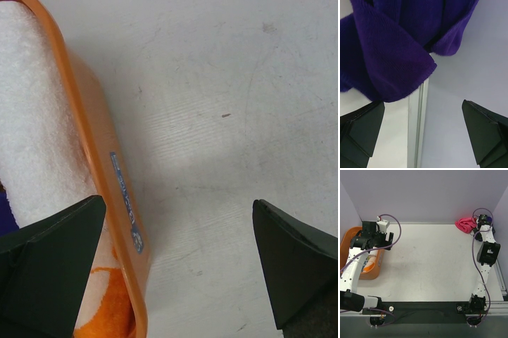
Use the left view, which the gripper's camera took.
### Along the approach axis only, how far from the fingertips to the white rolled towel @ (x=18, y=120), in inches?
Still 3.6 in.

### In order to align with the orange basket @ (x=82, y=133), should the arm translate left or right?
I'm going with left.

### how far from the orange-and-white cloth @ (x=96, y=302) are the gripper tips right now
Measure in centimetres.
18.3 cm away.

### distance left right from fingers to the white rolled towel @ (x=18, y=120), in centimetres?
For the white rolled towel @ (x=18, y=120): 13.5 cm left.

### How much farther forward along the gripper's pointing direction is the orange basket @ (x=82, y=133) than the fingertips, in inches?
Looks like 3.3 in.

